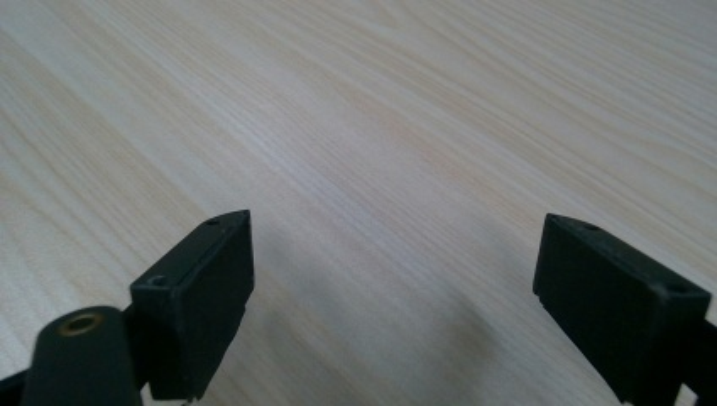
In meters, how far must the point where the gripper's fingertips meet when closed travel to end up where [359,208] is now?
0.020

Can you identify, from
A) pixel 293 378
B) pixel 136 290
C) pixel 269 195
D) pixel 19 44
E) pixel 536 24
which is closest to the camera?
pixel 136 290

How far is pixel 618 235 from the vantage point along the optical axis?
13.6 cm

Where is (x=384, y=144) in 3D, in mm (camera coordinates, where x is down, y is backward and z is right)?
(-23, -145, 11)

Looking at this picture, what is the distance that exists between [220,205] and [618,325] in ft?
0.370

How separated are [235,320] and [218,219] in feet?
0.077

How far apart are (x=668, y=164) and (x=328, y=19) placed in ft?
0.546

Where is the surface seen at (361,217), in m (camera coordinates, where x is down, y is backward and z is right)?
(0.005, -0.128, 0.001)

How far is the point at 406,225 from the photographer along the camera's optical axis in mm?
129

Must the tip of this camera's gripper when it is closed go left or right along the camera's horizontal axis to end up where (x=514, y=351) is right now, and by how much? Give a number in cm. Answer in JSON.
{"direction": "right", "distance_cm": 3.9}

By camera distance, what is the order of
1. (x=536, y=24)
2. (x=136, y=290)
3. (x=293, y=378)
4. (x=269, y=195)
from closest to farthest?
1. (x=136, y=290)
2. (x=293, y=378)
3. (x=269, y=195)
4. (x=536, y=24)

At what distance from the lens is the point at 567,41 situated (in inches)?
7.56

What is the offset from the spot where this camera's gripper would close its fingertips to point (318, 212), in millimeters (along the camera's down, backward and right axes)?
(-5, -15, -22)

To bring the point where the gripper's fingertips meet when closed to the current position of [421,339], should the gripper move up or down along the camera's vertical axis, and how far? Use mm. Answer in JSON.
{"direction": "down", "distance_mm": 33}

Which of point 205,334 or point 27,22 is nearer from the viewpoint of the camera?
point 205,334

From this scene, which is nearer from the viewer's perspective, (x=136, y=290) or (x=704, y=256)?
(x=136, y=290)

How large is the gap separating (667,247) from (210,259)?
15.7 cm

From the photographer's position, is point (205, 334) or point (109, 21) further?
point (109, 21)

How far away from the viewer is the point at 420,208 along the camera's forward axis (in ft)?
0.435

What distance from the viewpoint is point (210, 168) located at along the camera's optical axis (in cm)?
13.1

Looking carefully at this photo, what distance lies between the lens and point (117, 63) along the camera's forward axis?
150 millimetres

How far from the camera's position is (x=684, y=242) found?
137 millimetres

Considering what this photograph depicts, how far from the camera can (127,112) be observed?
0.139m

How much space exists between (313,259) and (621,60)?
7.50 inches

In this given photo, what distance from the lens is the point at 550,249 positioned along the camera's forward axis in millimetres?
88

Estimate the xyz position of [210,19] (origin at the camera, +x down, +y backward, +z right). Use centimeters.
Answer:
(-8.6, -17.0, -6.8)

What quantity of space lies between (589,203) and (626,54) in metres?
0.106
